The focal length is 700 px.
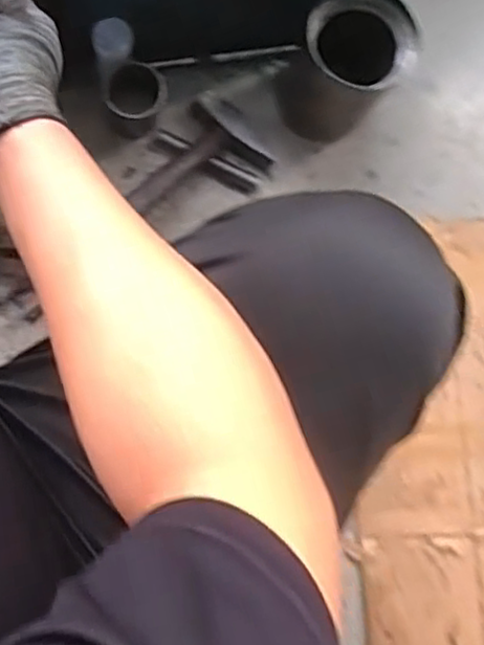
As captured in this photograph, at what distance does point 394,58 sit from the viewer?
0.766 meters

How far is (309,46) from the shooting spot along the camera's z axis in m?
0.738

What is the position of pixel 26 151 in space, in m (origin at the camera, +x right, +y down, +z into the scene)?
(-0.124, -0.099, 0.377)

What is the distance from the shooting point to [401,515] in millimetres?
870

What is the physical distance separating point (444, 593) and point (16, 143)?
0.716 meters

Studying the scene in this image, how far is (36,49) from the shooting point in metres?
0.409

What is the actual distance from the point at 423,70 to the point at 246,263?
2.164 feet

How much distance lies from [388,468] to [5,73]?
65.8cm

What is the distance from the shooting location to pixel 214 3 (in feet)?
2.617

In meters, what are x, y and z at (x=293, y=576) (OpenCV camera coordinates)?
(0.016, 0.093, 0.283)

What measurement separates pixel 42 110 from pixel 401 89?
0.652 meters

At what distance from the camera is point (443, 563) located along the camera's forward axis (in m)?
0.869

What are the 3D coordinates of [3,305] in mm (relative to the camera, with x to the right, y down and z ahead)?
(-291, -24, 814)

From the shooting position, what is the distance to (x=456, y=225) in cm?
90.2

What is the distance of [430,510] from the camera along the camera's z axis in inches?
34.45

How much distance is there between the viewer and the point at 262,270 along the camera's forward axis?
394 mm
